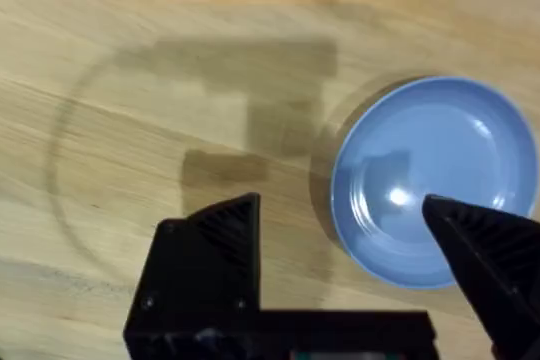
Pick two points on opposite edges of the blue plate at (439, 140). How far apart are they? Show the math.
Physical span ≈ 17.2 cm
Edge pixels: (349, 251), (511, 104)
Span in the image = √((511 − 349)² + (251 − 104)²) = 219 px
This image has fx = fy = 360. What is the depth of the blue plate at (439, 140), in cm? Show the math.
Depth = focal length × physical span / span in the image = 360 × 17.2 / 219 = 28.3 cm
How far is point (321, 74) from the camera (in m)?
0.292
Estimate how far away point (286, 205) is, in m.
0.310
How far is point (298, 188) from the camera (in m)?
0.308
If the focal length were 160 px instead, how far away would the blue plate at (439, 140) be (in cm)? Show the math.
Depth = focal length × physical span / span in the image = 160 × 17.2 / 219 = 12.6 cm
